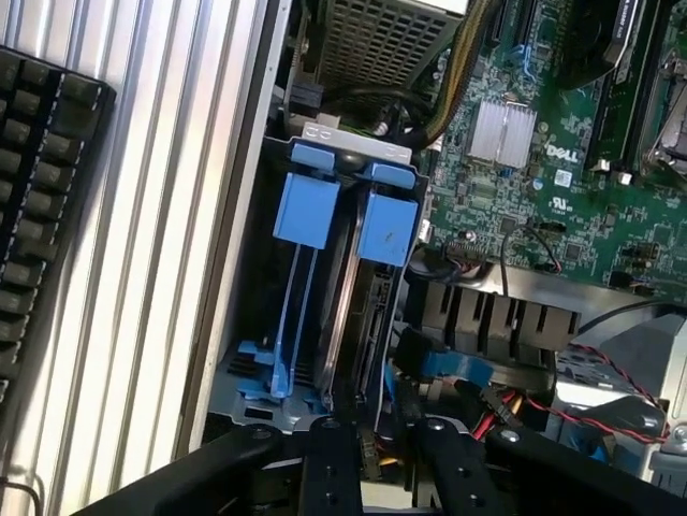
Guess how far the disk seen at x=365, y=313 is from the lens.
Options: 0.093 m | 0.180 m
0.180 m
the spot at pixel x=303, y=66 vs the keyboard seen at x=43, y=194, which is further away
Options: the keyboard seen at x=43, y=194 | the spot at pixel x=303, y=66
the keyboard seen at x=43, y=194
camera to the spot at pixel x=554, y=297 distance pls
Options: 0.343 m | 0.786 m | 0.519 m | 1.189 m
0.343 m
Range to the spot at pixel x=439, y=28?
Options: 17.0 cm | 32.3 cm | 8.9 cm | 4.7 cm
17.0 cm
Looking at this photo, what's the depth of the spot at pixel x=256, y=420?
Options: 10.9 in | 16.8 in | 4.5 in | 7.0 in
7.0 in
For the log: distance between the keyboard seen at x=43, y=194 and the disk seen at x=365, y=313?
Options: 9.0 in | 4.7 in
9.0 in
